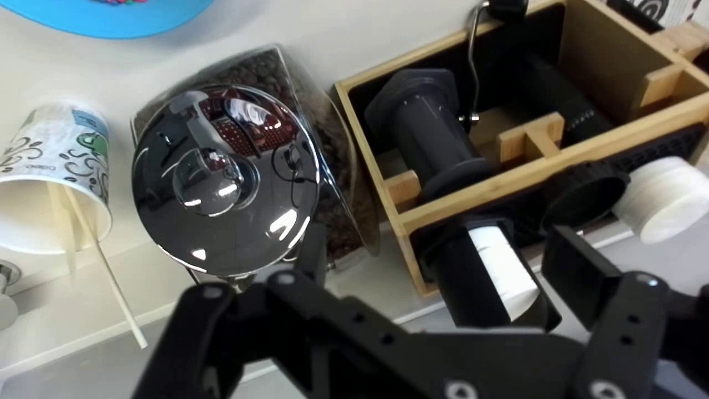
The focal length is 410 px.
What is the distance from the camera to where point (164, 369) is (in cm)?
8.1

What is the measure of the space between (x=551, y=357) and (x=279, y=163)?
0.21 meters

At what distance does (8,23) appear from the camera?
0.995 ft

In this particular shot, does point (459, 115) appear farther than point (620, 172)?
Yes

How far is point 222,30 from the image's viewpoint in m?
0.35

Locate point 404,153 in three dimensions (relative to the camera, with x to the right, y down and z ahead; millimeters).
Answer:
(44, -45, 381)

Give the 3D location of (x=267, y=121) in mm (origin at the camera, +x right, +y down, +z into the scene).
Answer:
(-60, -53, 271)

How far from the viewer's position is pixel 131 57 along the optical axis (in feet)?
1.14

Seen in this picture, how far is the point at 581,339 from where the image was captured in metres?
0.34

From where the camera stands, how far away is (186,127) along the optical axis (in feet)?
0.89

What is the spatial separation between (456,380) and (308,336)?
3.9 cm

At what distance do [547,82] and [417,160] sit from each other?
0.512 ft

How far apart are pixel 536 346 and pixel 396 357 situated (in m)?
0.04

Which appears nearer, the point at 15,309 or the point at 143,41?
the point at 143,41

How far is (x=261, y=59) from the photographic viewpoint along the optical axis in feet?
0.99

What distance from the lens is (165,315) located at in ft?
1.55

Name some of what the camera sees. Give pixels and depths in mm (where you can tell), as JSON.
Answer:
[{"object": "cup", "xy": [61, 149], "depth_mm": 318}, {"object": "wooden stand", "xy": [477, 194], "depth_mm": 290}, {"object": "smooth white band", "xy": [506, 271]}, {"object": "jar lid", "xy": [227, 233], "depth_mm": 273}]

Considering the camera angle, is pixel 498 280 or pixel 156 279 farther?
pixel 156 279
